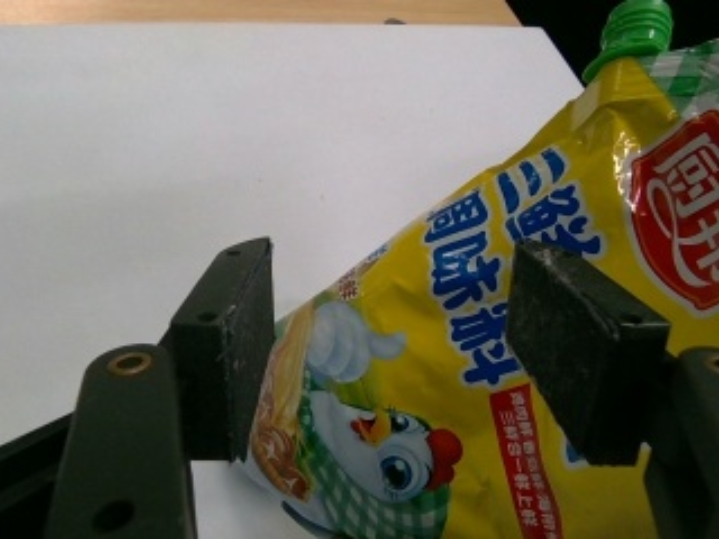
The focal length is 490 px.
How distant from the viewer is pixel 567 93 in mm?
543

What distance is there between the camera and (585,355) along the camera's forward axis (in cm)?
7.7

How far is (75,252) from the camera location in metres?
0.20

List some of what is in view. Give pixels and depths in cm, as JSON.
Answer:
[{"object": "pouch", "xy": [452, 448], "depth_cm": 13.6}]

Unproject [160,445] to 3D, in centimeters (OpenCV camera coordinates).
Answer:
(-2.2, 2.0, 5.4)

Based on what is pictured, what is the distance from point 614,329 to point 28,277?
8.10 inches

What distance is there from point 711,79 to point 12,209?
0.24 m

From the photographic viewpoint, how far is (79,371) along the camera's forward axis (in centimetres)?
18.5

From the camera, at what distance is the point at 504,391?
13.1cm

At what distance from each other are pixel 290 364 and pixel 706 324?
0.12 meters

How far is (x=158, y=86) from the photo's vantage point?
0.26 metres

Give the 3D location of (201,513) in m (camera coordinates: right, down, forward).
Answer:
(-0.062, 0.095, 0.187)

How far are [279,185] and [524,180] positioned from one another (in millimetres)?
166

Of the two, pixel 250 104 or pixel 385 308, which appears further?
pixel 250 104

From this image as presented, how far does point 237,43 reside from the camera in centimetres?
30.7

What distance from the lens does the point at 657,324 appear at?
0.07 metres

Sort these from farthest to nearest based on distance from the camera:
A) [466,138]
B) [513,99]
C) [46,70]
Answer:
[513,99]
[466,138]
[46,70]

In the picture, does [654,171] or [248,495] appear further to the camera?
[248,495]
